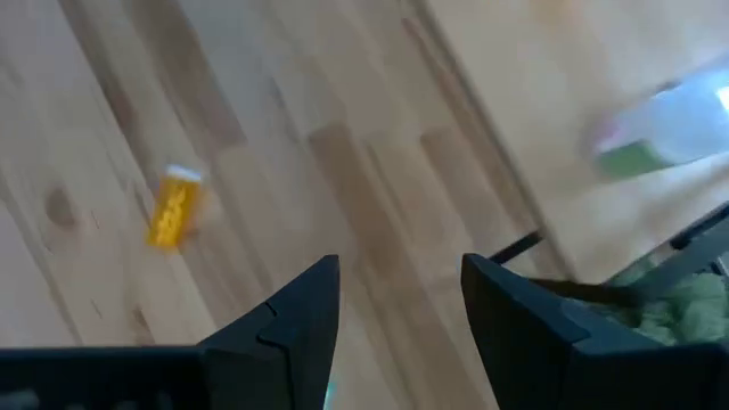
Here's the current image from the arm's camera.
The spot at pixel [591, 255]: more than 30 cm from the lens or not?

No.

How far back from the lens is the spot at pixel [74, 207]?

Around 11.2 in.

